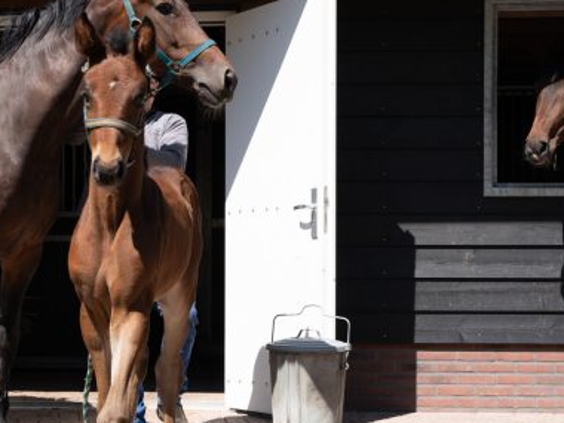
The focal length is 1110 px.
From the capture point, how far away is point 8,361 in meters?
6.14

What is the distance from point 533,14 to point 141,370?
499 cm

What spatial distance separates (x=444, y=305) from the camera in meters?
7.58

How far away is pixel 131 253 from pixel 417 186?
4.16m

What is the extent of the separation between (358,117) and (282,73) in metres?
0.79

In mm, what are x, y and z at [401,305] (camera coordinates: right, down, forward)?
(811, 637, 7587)

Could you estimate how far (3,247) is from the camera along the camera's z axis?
5.75 meters

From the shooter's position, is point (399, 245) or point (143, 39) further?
point (399, 245)

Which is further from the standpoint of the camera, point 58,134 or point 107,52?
point 58,134

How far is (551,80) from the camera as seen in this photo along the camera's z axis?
24.9 ft

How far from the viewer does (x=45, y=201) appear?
5.83 meters

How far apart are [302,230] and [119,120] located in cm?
363

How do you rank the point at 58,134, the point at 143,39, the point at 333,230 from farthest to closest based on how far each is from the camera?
the point at 333,230 → the point at 58,134 → the point at 143,39

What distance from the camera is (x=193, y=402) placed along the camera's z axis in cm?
766

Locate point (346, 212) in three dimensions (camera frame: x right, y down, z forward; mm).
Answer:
(439, 12, 7636)

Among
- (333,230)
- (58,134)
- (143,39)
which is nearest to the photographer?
(143,39)

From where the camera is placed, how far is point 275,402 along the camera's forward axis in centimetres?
665

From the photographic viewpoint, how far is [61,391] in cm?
831

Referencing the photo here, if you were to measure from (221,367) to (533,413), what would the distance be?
3729 mm

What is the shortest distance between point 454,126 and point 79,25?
454 centimetres

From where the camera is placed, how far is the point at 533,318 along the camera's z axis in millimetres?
7593

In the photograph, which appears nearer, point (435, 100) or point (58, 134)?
point (58, 134)

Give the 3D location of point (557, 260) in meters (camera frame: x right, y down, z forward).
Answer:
(1.86, 0.33, 7.62)
